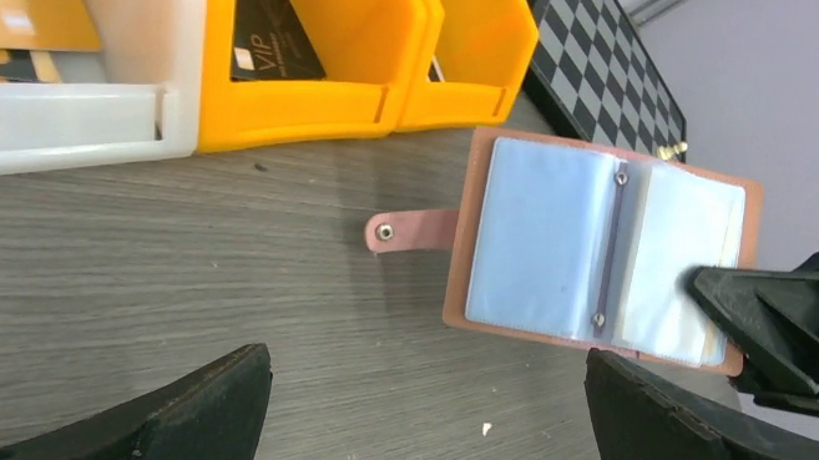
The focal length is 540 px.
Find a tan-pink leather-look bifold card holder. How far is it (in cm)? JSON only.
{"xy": [577, 232], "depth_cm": 26.0}
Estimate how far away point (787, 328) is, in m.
0.27
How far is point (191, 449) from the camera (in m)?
0.10
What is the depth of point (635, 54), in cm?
68.5
